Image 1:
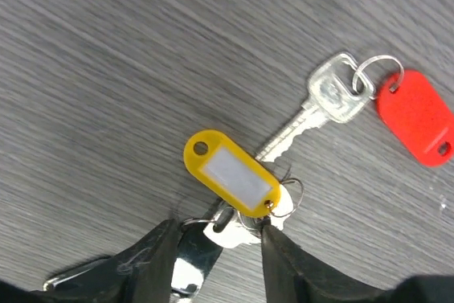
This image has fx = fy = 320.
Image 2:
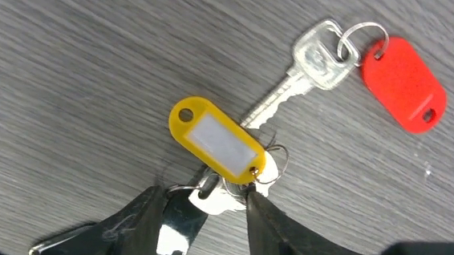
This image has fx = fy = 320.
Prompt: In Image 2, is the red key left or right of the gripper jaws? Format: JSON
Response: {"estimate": "right"}

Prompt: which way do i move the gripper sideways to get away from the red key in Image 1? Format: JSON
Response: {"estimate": "left"}

